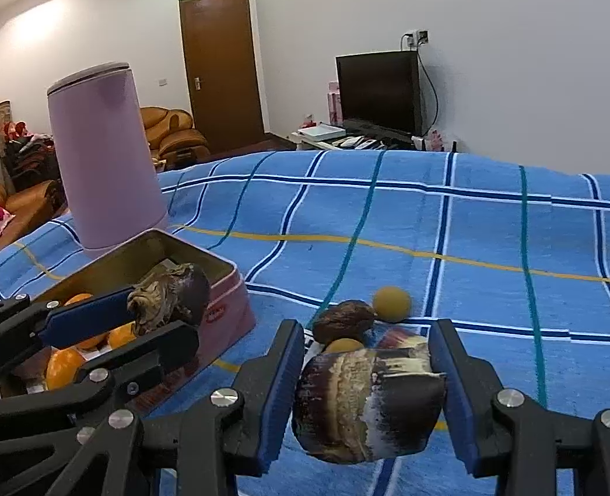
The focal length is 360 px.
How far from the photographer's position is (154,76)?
3.628 m

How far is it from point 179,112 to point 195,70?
651mm

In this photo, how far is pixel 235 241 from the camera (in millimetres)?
385

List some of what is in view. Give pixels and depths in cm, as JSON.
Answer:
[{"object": "dark purple-and-cream fruit chunk", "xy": [369, 409], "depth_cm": 9.1}, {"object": "TV", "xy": [381, 91], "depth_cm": 180.1}, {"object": "dark brown fruit", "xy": [343, 322], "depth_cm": 21.1}, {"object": "small yellow fruit", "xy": [392, 303], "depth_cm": 23.7}]

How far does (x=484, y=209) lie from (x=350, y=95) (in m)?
2.018

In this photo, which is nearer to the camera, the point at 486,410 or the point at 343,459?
the point at 486,410

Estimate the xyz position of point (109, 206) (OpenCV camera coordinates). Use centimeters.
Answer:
(-24.2, -4.7, 39.2)

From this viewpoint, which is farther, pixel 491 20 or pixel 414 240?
pixel 491 20

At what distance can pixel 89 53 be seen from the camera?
3.181 meters

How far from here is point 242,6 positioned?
3.632 meters

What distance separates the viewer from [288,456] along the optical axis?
6.37 inches

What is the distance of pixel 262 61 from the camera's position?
3.889 m

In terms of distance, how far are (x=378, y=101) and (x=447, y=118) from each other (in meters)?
0.434

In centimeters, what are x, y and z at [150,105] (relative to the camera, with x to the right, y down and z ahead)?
(-189.2, -164.0, 374.2)

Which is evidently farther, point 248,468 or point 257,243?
point 257,243

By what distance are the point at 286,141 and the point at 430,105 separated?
2475 millimetres

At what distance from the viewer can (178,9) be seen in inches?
133.52

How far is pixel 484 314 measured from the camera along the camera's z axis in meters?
0.223
